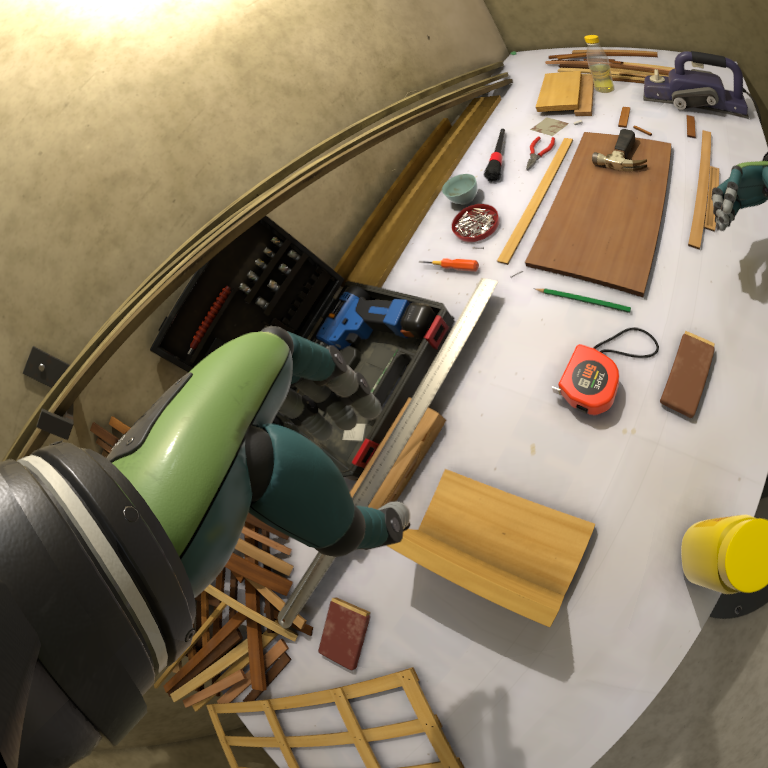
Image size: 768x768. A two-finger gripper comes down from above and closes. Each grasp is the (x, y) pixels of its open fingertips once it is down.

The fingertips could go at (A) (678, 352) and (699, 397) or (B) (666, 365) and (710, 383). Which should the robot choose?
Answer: B

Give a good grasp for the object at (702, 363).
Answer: [[665, 363], [711, 385]]

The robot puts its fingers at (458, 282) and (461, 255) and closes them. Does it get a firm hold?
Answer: Yes

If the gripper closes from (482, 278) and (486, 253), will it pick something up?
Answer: No

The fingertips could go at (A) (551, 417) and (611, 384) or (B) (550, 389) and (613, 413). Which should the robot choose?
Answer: B

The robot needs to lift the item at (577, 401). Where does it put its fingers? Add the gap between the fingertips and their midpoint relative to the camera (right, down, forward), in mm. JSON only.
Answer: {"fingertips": [[562, 370], [620, 404]], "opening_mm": 90, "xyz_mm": [261, 4, 404]}

